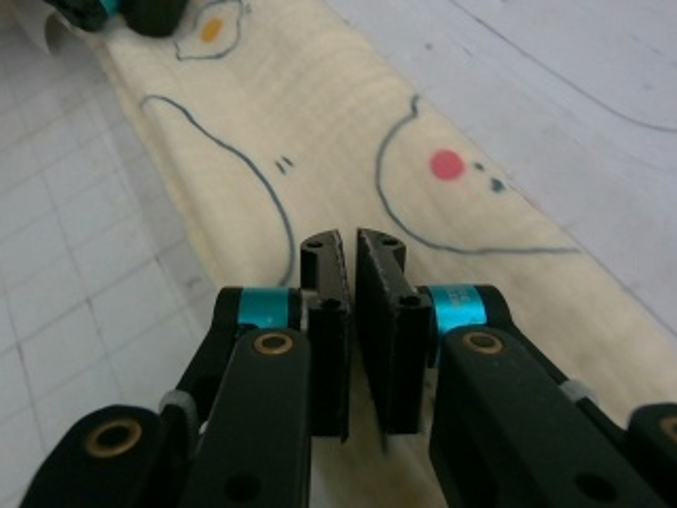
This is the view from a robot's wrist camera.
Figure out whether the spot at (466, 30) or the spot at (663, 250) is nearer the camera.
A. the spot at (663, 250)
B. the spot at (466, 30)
A
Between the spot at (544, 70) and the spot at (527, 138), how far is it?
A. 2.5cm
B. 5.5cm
A
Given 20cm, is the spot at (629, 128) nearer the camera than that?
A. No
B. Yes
B
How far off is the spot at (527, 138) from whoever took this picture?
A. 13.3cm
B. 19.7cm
A
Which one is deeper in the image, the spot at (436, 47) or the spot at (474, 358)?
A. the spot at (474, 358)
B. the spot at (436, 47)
B
